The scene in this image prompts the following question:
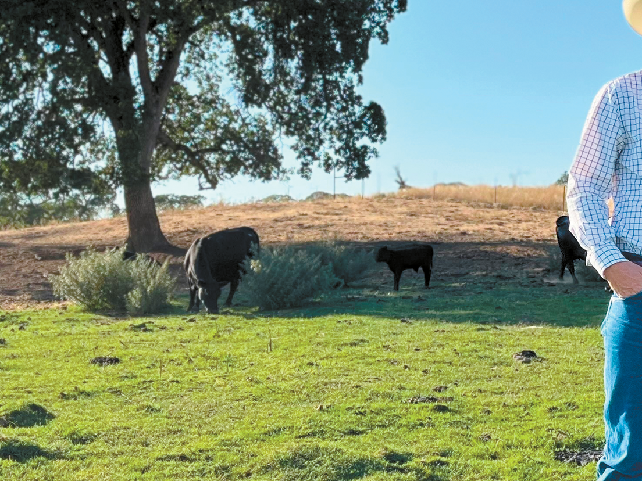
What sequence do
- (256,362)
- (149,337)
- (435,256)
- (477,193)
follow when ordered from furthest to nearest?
1. (477,193)
2. (435,256)
3. (149,337)
4. (256,362)

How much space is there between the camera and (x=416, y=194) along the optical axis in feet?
141

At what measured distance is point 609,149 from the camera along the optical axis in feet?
13.3

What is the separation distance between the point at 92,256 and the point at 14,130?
28.4 ft

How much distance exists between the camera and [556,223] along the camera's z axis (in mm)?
20450

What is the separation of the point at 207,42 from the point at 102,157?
4.47 m

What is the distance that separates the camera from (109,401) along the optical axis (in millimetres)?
10397

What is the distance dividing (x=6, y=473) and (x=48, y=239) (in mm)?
24448

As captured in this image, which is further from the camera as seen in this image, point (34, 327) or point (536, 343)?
point (34, 327)

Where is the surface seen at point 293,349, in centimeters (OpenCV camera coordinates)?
(-31, 130, 1292)

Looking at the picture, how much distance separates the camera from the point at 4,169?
27952mm

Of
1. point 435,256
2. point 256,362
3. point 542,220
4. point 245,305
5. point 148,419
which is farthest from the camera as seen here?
point 542,220

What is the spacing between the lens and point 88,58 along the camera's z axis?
26.2m

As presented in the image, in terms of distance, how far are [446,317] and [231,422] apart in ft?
23.2

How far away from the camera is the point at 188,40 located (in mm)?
30357

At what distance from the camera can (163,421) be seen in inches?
368

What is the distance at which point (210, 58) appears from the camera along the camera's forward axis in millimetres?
31222

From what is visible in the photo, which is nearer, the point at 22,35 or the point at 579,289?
the point at 579,289

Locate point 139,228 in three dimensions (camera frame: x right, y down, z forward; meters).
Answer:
(-4.63, -0.36, 28.09)

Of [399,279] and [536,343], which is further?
[399,279]

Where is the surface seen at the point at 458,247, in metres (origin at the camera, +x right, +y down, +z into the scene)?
(3.43, 0.17, 26.01)

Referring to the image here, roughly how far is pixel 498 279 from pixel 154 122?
11.4 m

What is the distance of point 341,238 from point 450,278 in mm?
6556
